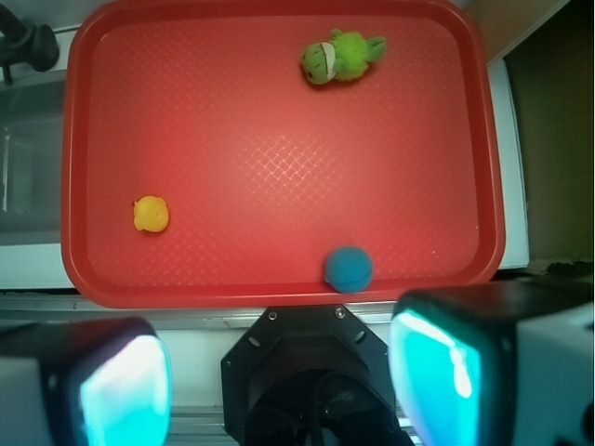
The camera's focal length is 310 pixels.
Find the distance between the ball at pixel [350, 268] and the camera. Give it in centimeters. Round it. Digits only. 26
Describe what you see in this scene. A red tray with a raised rim holds a fuzzy green toy, a small yellow toy and a blue ball. A grey basin and a black fixture are visible to the left of the tray. Parts of the gripper, with bright cyan areas on both sides, are at the bottom of the view.
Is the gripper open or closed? The gripper is open, with its two fingers spread well apart.
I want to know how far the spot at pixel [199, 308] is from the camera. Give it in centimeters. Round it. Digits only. 27
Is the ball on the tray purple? No, the ball on the tray is blue.
